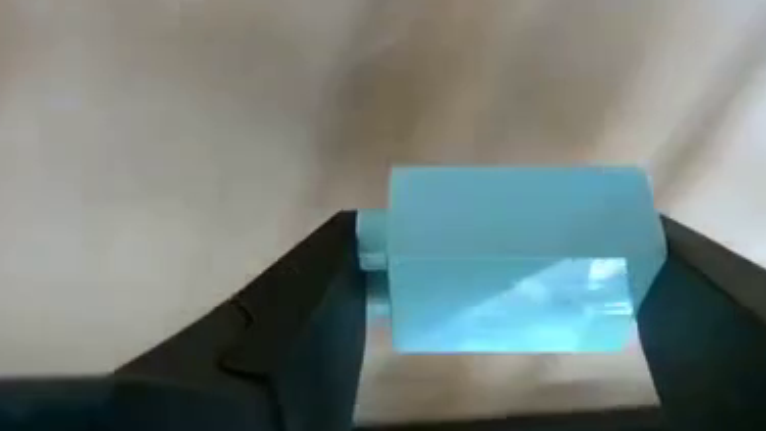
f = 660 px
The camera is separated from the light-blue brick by 3 inches.
